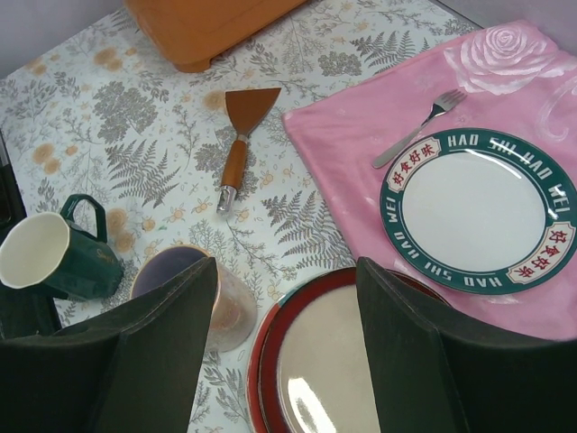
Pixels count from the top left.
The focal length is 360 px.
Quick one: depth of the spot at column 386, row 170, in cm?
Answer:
44 centimeters from the camera.
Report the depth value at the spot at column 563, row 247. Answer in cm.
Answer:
Estimated at 35 centimeters.
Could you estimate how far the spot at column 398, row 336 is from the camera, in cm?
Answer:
It's 9 centimeters away.
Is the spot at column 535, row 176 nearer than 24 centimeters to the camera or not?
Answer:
No
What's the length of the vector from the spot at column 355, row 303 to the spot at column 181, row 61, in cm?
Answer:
About 46 centimeters apart.
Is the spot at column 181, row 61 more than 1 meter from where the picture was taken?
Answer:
No
